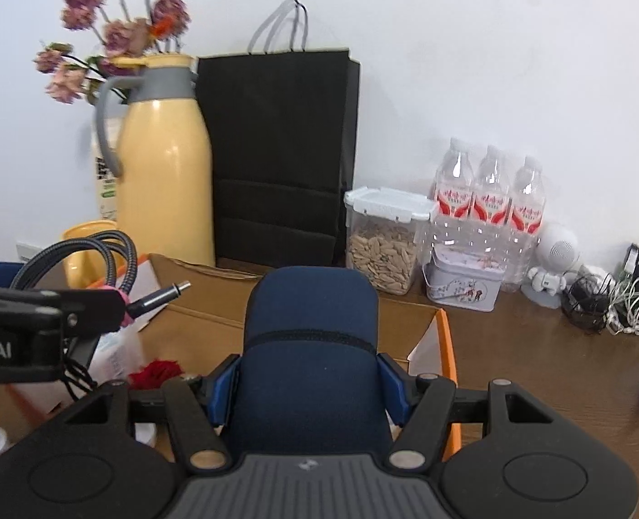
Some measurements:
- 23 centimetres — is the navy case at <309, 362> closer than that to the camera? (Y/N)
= Y
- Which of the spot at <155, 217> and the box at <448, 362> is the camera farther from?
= spot at <155, 217>
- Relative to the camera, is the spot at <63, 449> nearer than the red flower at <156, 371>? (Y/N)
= Y
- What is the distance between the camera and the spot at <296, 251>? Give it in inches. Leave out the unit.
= 19.9
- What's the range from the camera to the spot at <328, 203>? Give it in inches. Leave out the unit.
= 18.4
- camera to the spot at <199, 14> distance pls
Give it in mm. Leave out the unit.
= 502
